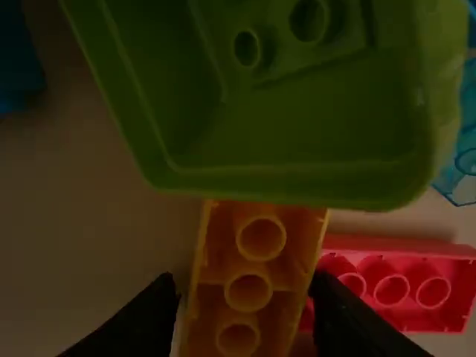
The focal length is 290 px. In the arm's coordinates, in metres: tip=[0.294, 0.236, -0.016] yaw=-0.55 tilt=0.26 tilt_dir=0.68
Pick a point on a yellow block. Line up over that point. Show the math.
Yellow block: pixel (249, 292)
Going straight down, the gripper lands at: (245, 286)
Error right in the image ~ -0.001 m
Error up in the image ~ 0.007 m, ignoring height (the point only appears below the landing spot because of the viewpoint)
Image right, in the arm's axes = (cos(yaw), sin(yaw)) = (cos(-0.55), sin(-0.55)) = (0.853, -0.523)
Image up, in the arm's axes = (-sin(yaw), cos(yaw)) = (0.523, 0.853)
Move = error right * image right + error up * image up = -0.001 * (0.853, -0.523) + 0.007 * (0.523, 0.853) = (0.003, 0.006) m
Goal = tip + move = (0.294, 0.236) + (0.003, 0.006) = (0.297, 0.242) m
Length of the move = sqrt(0.003**2 + 0.006**2) = 0.007 m
Lined up to begin with (within 0.02 m)? 0.007 < 0.02, so yes
